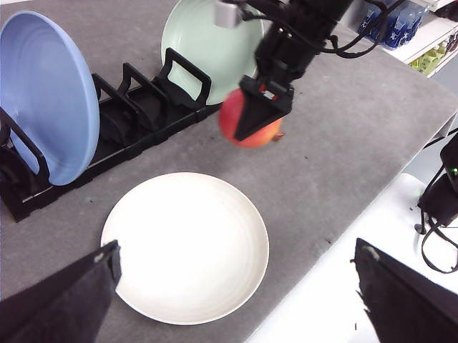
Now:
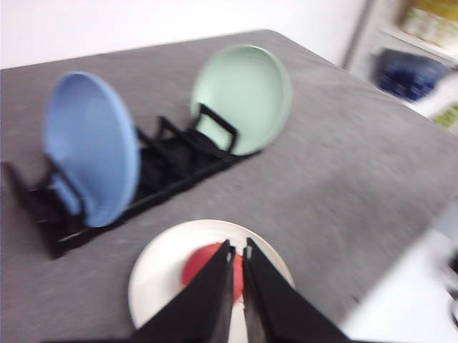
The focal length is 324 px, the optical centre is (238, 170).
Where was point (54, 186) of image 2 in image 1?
[12, 143]
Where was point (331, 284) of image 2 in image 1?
[305, 228]
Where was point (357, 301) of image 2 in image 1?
[329, 243]
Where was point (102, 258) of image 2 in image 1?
[72, 215]
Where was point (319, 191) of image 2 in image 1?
[294, 140]
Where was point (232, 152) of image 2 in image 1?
[205, 102]
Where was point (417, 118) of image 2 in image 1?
[394, 64]
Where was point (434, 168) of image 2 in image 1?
[408, 112]
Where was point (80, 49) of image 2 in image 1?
out of view
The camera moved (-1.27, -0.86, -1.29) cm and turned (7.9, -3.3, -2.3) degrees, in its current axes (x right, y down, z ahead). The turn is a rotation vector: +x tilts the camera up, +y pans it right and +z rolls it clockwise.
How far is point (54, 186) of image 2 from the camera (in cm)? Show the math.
Match in image 1: (12, 143)
Lens distortion: small
Without the rotation = (12, 143) rotated by (-7.9, 3.3, 2.3) degrees = (40, 180)
Disparity in x = 40 - 54 = -14 px
Pixels from centre = 40 - 238 = -198 px
Depth = (focal length * move right - pixels from centre * move ahead) / disparity = (324 * (-1.27) - (-198) * (-1.29)) / (-14) = (-411.48 - 255.42) / (-14) = -666.9 / (-14) = 47.6 cm
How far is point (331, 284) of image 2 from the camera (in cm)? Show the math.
Match in image 1: (305, 228)
Lens distortion: small
Without the rotation = (305, 228) rotated by (-7.9, 3.3, 2.3) degrees = (324, 280)
Disparity in x = 324 - 331 = -7 px, too small to triangulate
Estimated depth: about 46.9 cm
